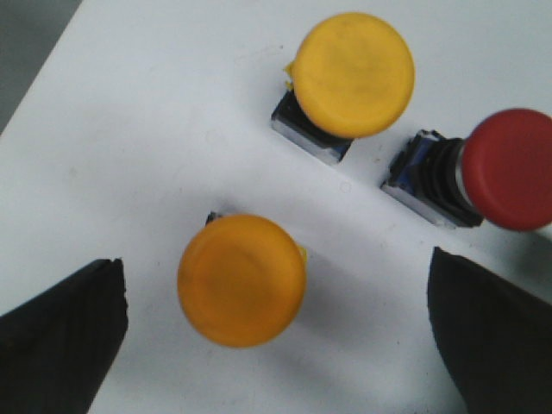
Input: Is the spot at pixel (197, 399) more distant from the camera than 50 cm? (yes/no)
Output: no
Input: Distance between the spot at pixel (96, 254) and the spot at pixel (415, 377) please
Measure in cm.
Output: My estimate is 16.0 cm.
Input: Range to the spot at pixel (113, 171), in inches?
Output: 7.7 in, roughly.
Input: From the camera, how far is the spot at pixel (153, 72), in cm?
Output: Maybe 19.9 cm.
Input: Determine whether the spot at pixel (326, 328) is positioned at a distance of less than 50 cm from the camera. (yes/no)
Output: yes
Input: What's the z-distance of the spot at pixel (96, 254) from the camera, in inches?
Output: Roughly 7.6 in.
